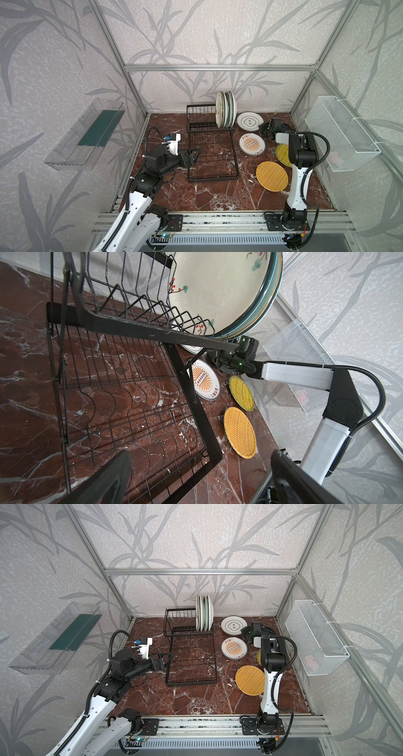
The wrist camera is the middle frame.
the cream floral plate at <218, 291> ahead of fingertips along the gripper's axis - 0.221 m
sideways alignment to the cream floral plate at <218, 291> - right: 0.031 m
